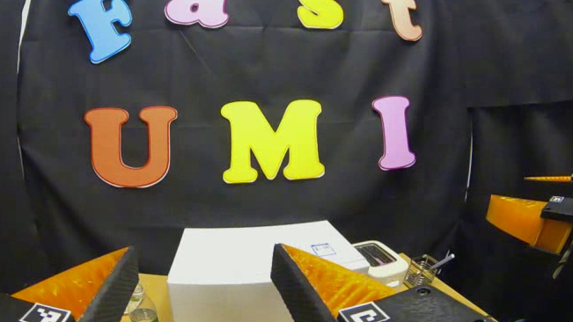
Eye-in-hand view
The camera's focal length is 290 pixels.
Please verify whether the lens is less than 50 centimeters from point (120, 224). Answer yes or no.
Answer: no
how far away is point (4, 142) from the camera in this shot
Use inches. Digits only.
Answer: 20.7
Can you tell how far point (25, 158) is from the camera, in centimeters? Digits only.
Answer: 61.6
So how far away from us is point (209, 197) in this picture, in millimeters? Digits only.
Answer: 852
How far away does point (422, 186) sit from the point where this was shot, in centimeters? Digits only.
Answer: 103.1
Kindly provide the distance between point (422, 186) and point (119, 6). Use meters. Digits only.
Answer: 1.354
